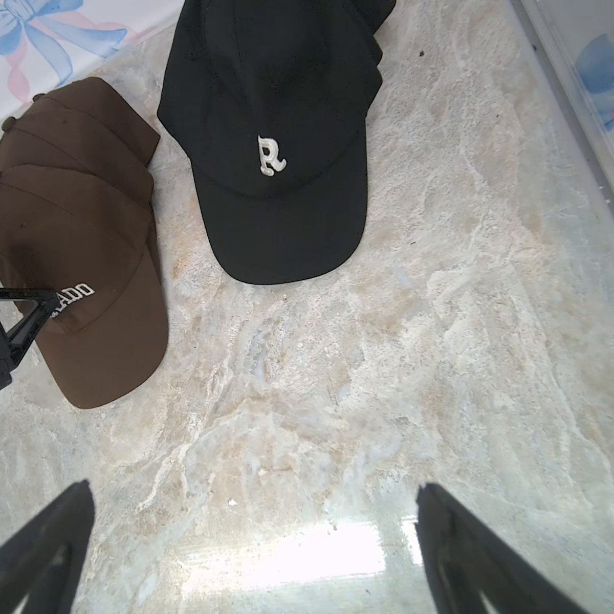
**what's the in-plane offset to the bright glare located at (324, 553) from the tool tip's line
1) left 0.058 m, down 0.242 m
2) right 0.058 m, down 0.242 m
3) left 0.058 m, up 0.242 m
4) right 0.058 m, up 0.242 m**
2

**With 0.12 m more along my pointing direction, would I still be short of the black cap located at (273, 78)?
1) No
2) Yes**
2

**vertical gripper-frame offset to the black cap located at (273, 78)?
1) up 0.116 m
2) down 0.116 m**
1

**By how much, and which way, is the black cap located at (273, 78) off to the side of the gripper? [m]**
right 0.008 m

